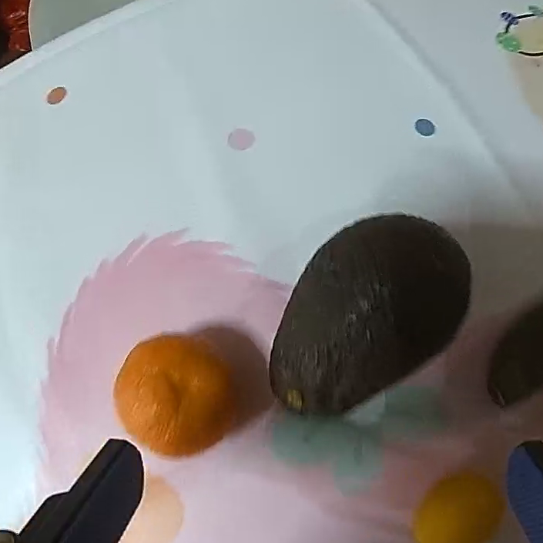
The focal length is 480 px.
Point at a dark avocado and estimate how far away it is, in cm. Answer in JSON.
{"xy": [380, 299], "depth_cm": 14.4}
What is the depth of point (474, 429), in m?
0.188
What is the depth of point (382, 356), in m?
0.148
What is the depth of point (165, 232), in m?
0.197
